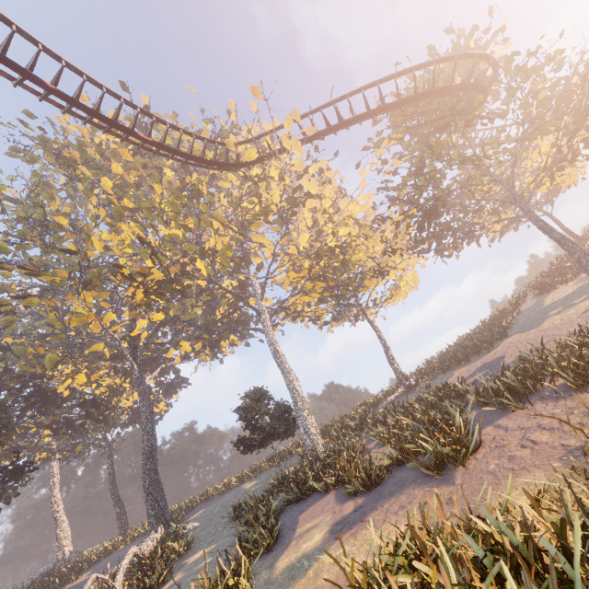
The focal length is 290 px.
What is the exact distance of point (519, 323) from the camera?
23.3 meters

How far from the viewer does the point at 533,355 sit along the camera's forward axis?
44.0 feet

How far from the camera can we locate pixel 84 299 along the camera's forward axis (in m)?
21.5

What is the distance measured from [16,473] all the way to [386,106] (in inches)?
1343

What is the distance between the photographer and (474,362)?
2117 cm

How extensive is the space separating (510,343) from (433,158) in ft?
43.2

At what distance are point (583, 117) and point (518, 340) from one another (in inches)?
515

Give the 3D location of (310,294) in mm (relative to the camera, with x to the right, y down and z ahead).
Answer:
(1416, 40, 25891)

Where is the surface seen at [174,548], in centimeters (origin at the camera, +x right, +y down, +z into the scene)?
(-676, 1427, 1658)

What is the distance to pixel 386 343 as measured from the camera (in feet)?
91.7

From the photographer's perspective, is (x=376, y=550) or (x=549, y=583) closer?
(x=549, y=583)

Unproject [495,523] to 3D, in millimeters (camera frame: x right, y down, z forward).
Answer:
(3113, 3540, 4559)

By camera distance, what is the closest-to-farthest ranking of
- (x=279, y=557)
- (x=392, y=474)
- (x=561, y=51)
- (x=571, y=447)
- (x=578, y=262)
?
(x=571, y=447)
(x=279, y=557)
(x=392, y=474)
(x=561, y=51)
(x=578, y=262)

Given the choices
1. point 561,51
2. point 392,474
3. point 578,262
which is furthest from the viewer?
point 578,262

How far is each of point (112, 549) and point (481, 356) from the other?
3673 centimetres

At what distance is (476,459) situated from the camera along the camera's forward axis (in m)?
7.80

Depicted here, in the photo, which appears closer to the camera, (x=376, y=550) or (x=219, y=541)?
(x=376, y=550)

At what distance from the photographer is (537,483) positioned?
5926 millimetres

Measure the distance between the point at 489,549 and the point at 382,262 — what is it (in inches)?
944

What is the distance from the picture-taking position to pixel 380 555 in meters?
5.09

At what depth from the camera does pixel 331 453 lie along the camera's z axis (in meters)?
16.3

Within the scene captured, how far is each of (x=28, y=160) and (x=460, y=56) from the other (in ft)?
121

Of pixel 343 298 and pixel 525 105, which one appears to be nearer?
pixel 525 105
